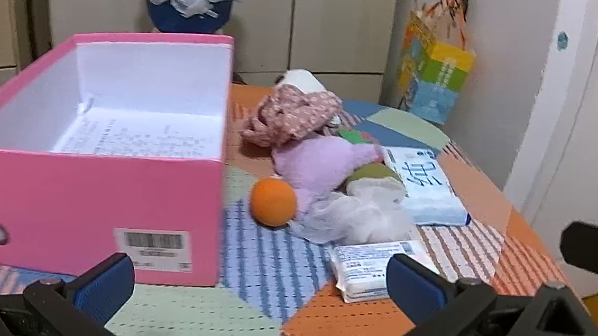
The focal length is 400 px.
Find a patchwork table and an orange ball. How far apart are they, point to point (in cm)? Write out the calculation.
Patchwork table: pixel (199, 315), depth ~ 25.2 cm
Orange ball: pixel (273, 202), depth ~ 32.5 cm
Gap in the image plane ~ 8.8 cm
Depth gap = 32.5 - 25.2 = 7.3 cm
Distance = sqrt(gap in the image plane**2 + depth gap**2) = sqrt(8.8**2 + 7.3**2) = 11.4 cm
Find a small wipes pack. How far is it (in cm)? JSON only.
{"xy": [374, 264], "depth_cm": 27.7}
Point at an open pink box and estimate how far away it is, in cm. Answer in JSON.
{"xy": [83, 198], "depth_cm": 22.7}
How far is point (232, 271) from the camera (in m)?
0.292
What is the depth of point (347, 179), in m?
0.375
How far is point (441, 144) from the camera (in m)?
0.516
